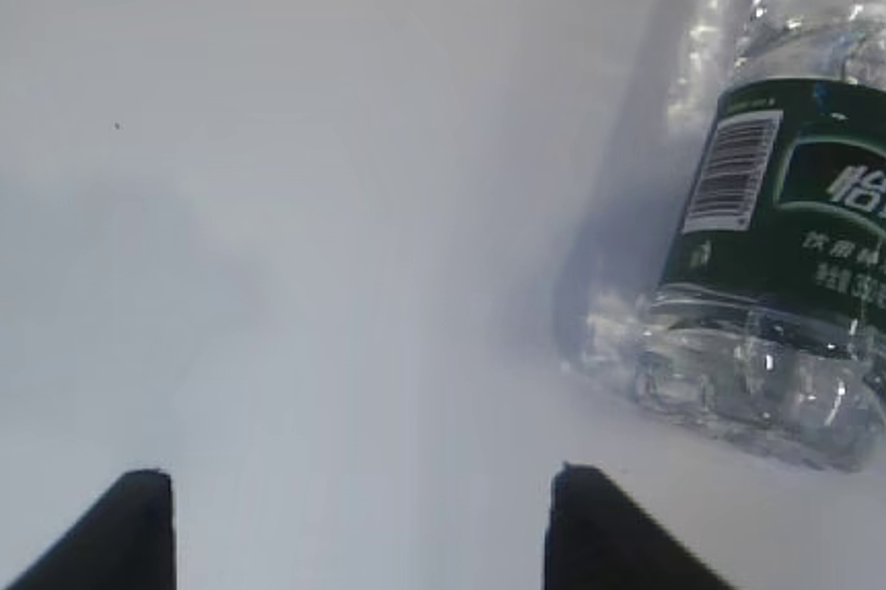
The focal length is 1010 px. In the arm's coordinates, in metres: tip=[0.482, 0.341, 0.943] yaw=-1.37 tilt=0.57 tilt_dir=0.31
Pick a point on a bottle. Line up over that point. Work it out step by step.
Bottle: pixel (784, 311)
Going straight down, the gripper lands at: (389, 504)
Gap right in the image: about 0.091 m
Gap up in the image: about 0.046 m
Image right, in the arm's axes = (cos(yaw), sin(yaw)) = (cos(-1.37), sin(-1.37)) = (0.199, -0.980)
Image up, in the arm's axes = (-sin(yaw), cos(yaw)) = (0.980, 0.199)
Move = gap right * image right + gap up * image up = 0.091 * (0.199, -0.980) + 0.046 * (0.980, 0.199) = (0.063, -0.080) m
New position = tip + move = (0.482, 0.341) + (0.063, -0.080) = (0.545, 0.261) m
Distance to move = sqrt(0.063^2 + (-0.080)^2) = 0.102 m
Lined up to begin with (within 0.02 m)? 0.102 >= 0.02, so no
